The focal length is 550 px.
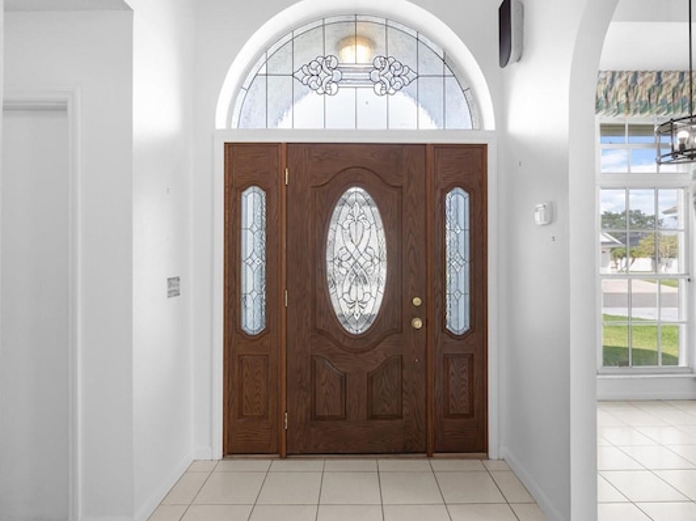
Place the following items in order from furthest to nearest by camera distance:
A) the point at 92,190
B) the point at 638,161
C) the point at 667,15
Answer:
the point at 638,161, the point at 667,15, the point at 92,190

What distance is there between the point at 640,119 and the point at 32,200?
16.6 feet

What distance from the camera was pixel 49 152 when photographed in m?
2.70

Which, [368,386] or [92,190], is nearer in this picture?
[92,190]

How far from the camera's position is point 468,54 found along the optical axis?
364 cm

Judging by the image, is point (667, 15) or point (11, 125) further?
point (667, 15)

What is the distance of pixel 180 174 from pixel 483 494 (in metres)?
2.59

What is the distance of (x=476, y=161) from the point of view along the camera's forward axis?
12.1 ft

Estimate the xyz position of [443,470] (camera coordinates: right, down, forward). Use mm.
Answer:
(599, 1315, 3405)

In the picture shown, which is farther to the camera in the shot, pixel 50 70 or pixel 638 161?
pixel 638 161

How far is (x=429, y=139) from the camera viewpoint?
3690mm

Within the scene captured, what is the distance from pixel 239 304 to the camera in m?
3.69

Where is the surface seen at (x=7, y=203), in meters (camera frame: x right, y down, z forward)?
(-1.66, -0.28, 2.70)

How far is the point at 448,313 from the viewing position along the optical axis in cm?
371

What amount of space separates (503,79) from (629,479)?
8.62ft

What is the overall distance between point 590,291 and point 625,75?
3399 mm

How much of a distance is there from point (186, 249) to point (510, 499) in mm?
2436

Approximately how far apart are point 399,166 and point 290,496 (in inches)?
84.9

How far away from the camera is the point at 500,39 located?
3.52 m

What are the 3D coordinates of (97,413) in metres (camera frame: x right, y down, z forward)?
(-1.19, 0.73, 2.63)

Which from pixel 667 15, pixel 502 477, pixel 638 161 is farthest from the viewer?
pixel 638 161

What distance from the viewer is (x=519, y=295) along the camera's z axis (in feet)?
10.9

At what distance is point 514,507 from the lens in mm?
2862
